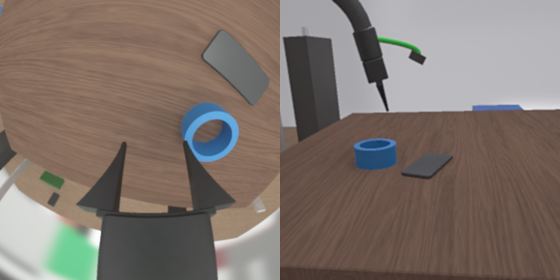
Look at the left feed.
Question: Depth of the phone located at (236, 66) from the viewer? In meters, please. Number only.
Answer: 0.163

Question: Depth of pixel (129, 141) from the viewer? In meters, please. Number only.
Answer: 0.290

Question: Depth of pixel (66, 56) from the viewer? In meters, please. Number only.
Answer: 0.205

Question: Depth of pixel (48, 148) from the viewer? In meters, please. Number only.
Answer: 0.355

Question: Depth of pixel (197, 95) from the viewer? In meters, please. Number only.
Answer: 0.214

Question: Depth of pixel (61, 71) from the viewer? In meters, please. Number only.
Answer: 0.224

